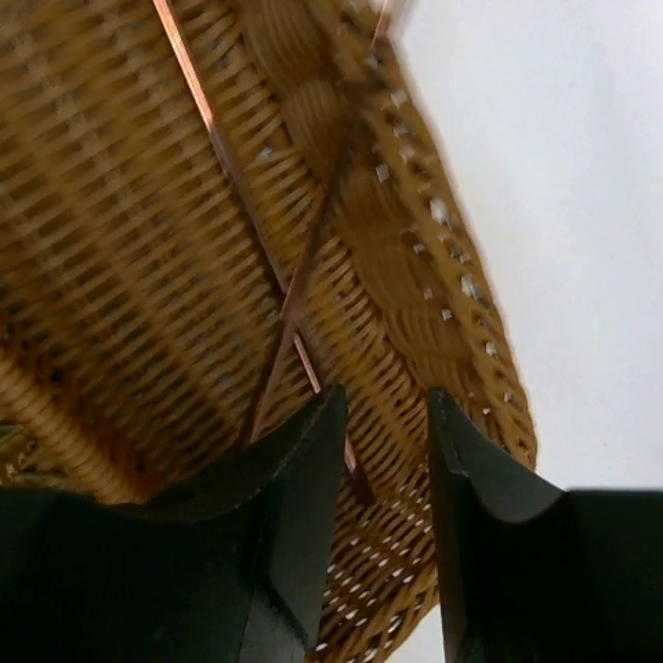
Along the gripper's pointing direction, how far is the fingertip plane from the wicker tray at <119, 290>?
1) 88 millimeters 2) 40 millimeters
2
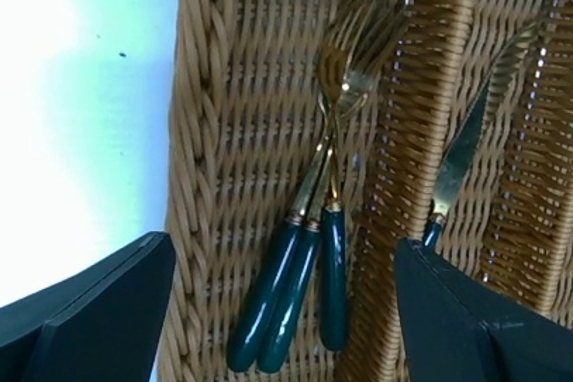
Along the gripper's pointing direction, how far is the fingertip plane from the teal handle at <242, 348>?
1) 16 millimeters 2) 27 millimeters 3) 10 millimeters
2
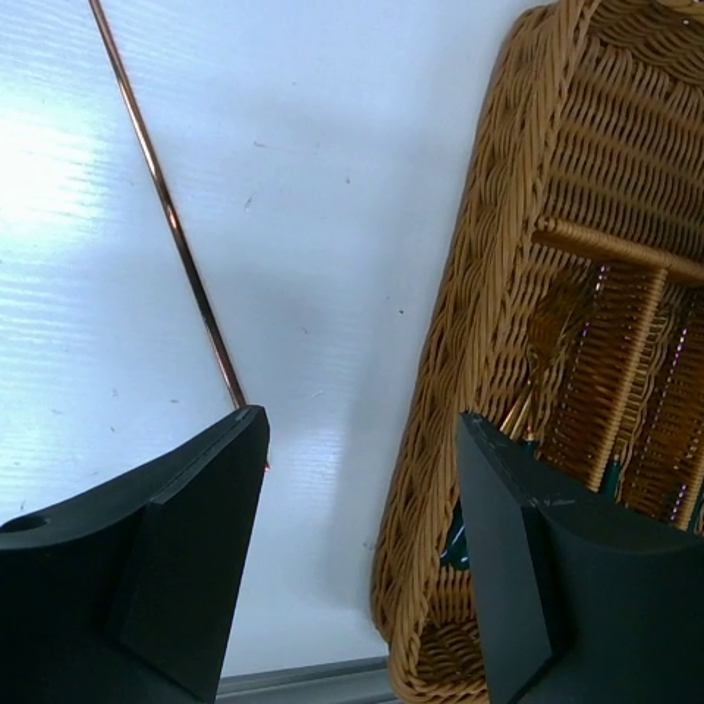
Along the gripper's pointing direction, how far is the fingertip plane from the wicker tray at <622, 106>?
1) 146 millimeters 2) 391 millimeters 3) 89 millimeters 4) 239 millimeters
4
